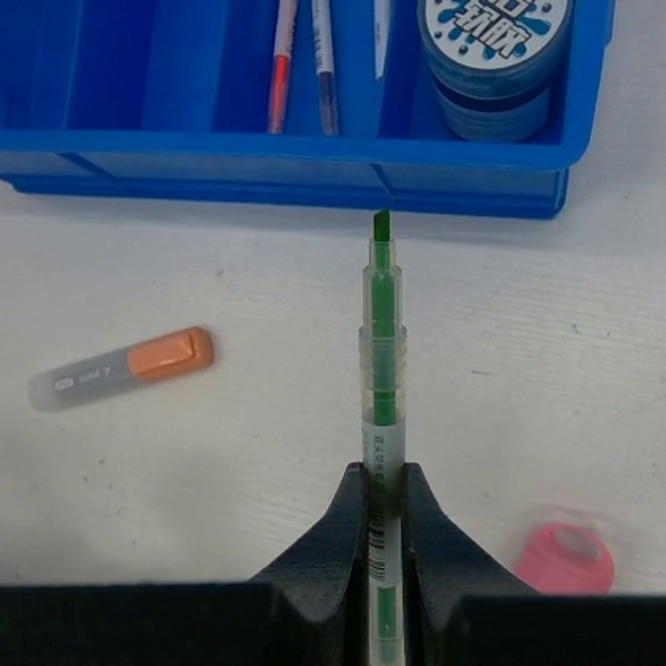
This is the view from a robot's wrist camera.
1. From this vantage point, how far off is the bright blue divided plastic tray at pixel 131,98?
about 357 mm
2. How broad is the orange marker at pixel 169,355?
about 23 mm
3. What depth would a depth sensor at the camera report for the orange marker at pixel 169,355?
about 344 mm
